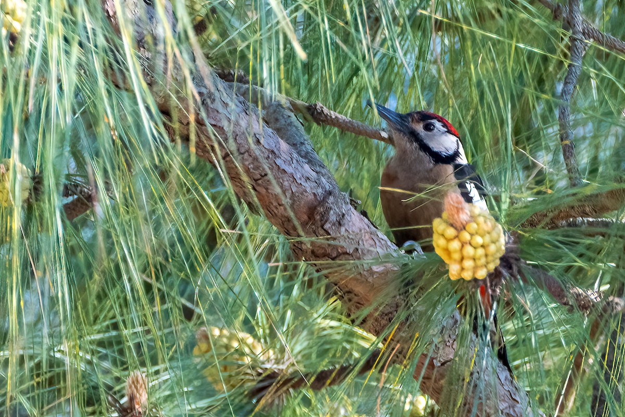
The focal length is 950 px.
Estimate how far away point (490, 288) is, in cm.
45.1
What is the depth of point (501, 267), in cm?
44.8
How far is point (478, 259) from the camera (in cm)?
43.4
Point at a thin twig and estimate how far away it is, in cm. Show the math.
Location: (313, 112)
Edge pixels: (228, 83), (391, 139)
Size in the image = sqrt((391 - 228)^2 + (139 - 83)^2) = 172 px
True size: about 11.0 cm
Distance from the camera = focal length * true size / size in the image = 950 * 11.0 / 172 = 60.8 cm
